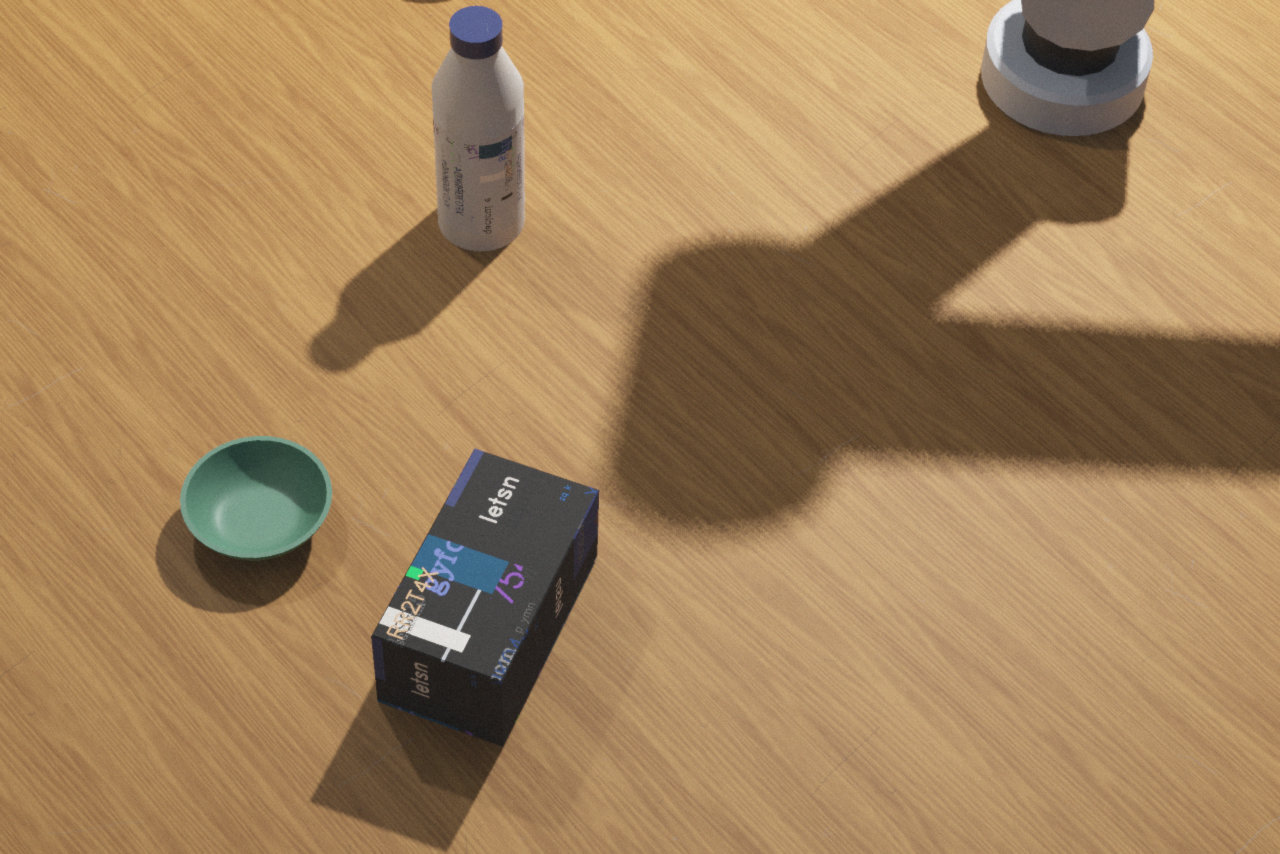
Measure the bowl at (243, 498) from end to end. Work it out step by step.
Physical span ≈ 8.2 cm
Edge pixels: (180, 498), (331, 498)
Span in pixels = 331 - 180 = 151 px
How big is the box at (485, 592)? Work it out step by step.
Physical span ≈ 14.5 cm
Edge pixels: (424, 717), (545, 472)
Span in pixels = √((545 - 424)² + (717 - 472)²) = 273 px
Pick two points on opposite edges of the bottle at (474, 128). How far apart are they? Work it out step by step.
Physical span ≈ 5.2 cm
Edge pixels: (433, 129), (523, 127)
Span in pixels = √((523 - 433)² + (129 - 127)²) = 90 px
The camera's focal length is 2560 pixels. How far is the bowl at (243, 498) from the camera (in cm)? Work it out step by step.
Depth = focal length · physical span / span in pixels = 2560 · 8.2 / 151 = 139.0 cm
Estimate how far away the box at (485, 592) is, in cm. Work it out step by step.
Depth = focal length · physical span / span in pixels = 2560 · 14.5 / 273 = 136.0 cm
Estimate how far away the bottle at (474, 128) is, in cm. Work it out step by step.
Depth = focal length · physical span / span in pixels = 2560 · 5.2 / 90 = 147.9 cm
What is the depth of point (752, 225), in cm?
156.7
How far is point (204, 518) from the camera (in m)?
1.409
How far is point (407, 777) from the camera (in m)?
1.324
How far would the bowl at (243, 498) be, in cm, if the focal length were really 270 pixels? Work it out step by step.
Depth = focal length · physical span / span in pixels = 270 · 8.2 / 151 = 14.7 cm
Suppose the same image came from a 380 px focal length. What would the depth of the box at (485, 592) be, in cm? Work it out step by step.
Depth = focal length · physical span / span in pixels = 380 · 14.5 / 273 = 20.2 cm
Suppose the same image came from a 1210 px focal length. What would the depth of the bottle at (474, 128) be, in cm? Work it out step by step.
Depth = focal length · physical span / span in pixels = 1210 · 5.2 / 90 = 69.9 cm
